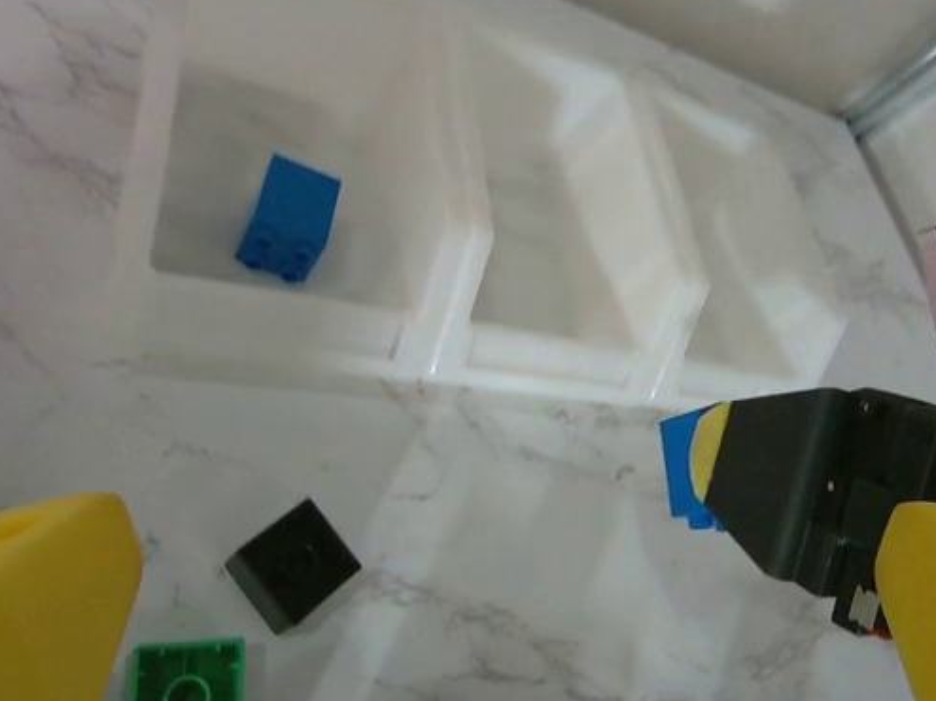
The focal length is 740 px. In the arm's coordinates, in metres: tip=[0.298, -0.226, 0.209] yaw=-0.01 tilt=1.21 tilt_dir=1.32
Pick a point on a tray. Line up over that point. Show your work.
Tray: pixel (433, 352)
Where the gripper would land: (193, 699)
Offset right in the image ≈ 0.060 m
Offset up in the image ≈ 0.131 m
Image right, in the arm's axes = (cos(yaw), sin(yaw)) = (cos(-0.01), sin(-0.01)) = (1.000, -0.010)
Image up, in the arm's axes = (-sin(yaw), cos(yaw)) = (0.010, 1.000)
Move = offset right × image right + offset up × image up = 0.060 × (1.000, -0.010) + 0.131 × (0.010, 1.000) = (0.061, 0.130) m
Target = tip + move = (0.298, -0.226) + (0.061, 0.130) = (0.359, -0.096) m
Distance to move = √(0.061² + 0.130²) = 0.144 m
Lined up already (within 0.02 m)? 0.144 ≥ 0.02, so no
